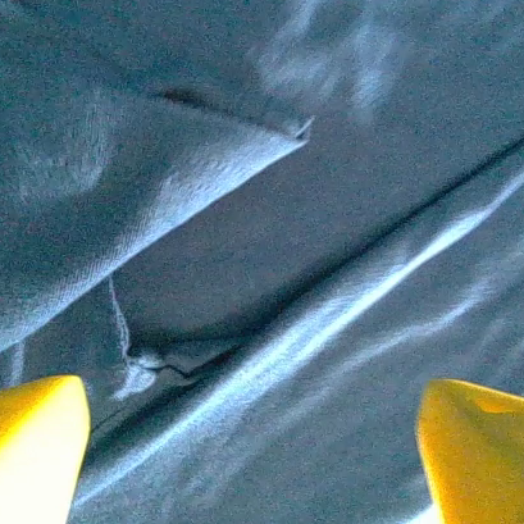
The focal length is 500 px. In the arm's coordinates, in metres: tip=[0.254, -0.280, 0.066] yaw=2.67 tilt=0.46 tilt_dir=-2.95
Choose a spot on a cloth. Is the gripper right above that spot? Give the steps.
Cloth: at (89, 186)
Where the gripper would land: (183, 305)
Offset right in the image ~ -0.024 m
Offset up in the image ~ 0.036 m
Image right, in the arm's axes = (cos(yaw), sin(yaw)) = (cos(2.67), sin(2.67)) = (-0.891, 0.454)
Image up, in the arm's axes = (-sin(yaw), cos(yaw)) = (-0.454, -0.891)
Move = offset right * image right + offset up * image up = -0.024 * (-0.891, 0.454) + 0.036 * (-0.454, -0.891) = (0.005, -0.043) m
Target = tip + move = (0.254, -0.280) + (0.005, -0.043) = (0.259, -0.323) m
Length of the move = sqrt(0.005**2 + (-0.043)**2) = 0.043 m
Lined up (within 0.02 m)? 0.043 >= 0.02, so no
